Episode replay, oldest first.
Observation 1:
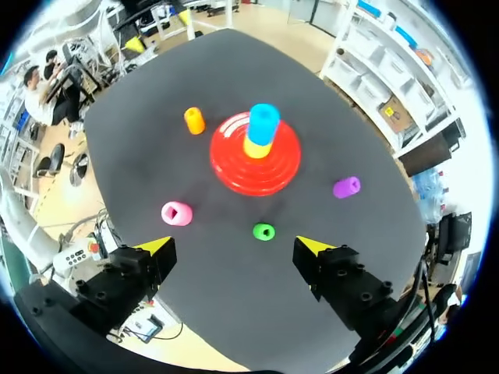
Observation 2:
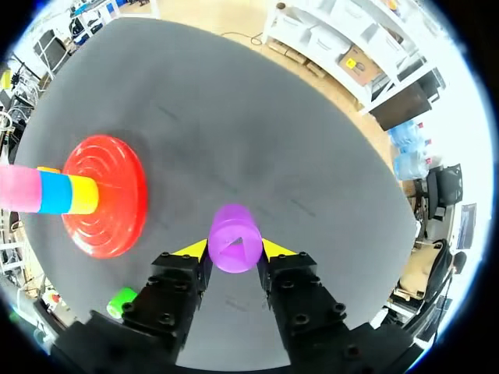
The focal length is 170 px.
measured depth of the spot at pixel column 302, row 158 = 8 inches
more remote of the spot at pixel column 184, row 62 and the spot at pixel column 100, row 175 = the spot at pixel column 184, row 62
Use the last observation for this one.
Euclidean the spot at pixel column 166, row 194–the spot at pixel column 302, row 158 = 7 inches
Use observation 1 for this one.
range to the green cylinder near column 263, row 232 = 9 inches
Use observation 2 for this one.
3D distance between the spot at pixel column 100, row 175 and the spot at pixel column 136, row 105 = 5 inches
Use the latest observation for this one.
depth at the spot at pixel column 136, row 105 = 8 inches
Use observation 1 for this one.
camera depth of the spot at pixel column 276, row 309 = 9 inches
